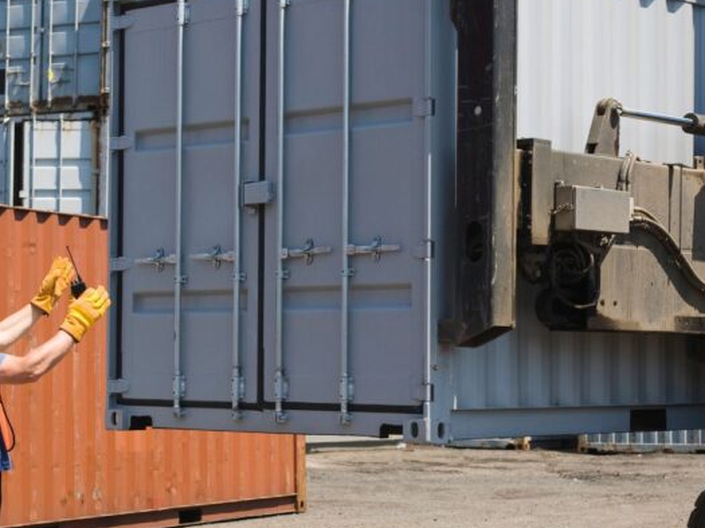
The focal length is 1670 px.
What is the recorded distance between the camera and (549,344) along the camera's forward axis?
9.21 meters

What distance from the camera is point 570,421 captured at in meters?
9.47

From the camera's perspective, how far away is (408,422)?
8469mm

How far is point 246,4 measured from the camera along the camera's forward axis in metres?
9.51

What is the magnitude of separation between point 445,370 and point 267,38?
87.4 inches

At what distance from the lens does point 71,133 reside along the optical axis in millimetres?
19721

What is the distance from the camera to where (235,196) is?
374 inches

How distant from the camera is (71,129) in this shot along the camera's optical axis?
19.7 m

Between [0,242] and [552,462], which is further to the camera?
[552,462]

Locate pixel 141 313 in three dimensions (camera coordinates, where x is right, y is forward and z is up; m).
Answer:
(-1.27, 10.06, -0.30)

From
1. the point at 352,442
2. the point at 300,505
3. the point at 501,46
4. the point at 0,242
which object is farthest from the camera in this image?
the point at 352,442

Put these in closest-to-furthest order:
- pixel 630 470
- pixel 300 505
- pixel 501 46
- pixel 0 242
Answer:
pixel 501 46
pixel 0 242
pixel 300 505
pixel 630 470

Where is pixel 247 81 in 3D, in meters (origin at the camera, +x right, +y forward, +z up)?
(-0.59, 9.51, 1.04)

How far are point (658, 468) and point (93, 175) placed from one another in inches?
339

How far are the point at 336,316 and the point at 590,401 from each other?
1612 millimetres

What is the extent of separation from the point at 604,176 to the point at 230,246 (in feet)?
7.05

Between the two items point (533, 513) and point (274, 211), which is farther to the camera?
point (533, 513)

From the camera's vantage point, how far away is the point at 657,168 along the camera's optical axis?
9289mm

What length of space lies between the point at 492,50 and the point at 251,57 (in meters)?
1.71

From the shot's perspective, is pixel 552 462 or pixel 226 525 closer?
pixel 226 525

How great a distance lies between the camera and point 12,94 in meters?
20.8

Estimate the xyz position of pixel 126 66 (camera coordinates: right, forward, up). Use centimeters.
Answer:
(-138, 1021, 120)

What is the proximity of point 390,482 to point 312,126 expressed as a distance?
11591 mm
